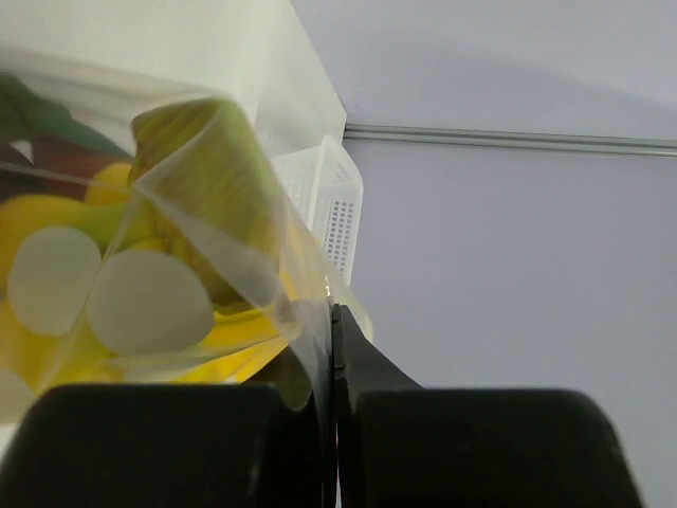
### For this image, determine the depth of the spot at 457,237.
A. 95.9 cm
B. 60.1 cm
A.

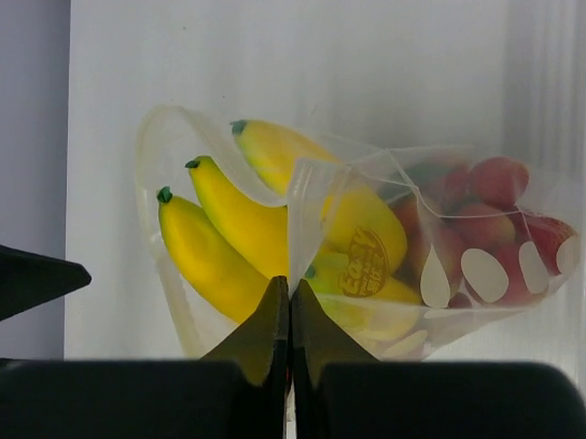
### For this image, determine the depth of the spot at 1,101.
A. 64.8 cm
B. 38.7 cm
A.

